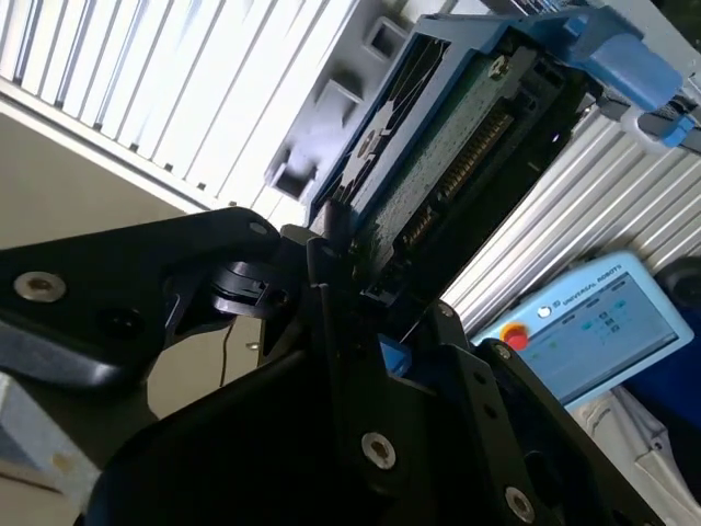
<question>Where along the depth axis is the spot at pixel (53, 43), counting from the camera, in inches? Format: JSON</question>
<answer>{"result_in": 16}</answer>
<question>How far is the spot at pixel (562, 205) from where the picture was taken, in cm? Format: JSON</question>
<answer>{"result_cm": 52}</answer>
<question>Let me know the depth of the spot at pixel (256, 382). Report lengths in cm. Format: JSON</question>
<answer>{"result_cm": 7}</answer>
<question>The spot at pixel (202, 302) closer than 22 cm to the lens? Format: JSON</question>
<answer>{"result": true}</answer>
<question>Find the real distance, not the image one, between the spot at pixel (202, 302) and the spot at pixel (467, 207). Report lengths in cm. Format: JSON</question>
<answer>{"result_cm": 6}</answer>
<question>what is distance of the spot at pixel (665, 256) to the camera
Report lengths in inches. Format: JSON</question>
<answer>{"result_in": 22}</answer>
